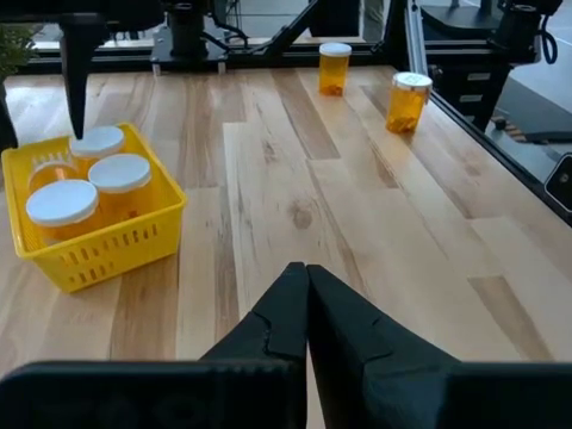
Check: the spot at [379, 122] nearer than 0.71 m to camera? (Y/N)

Y.

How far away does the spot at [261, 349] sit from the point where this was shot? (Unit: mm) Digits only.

60

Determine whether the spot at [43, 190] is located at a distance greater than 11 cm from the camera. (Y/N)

Y.

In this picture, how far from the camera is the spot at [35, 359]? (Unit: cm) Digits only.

23.9

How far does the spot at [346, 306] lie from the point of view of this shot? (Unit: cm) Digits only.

7.7

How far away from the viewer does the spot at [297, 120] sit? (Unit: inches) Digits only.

20.3

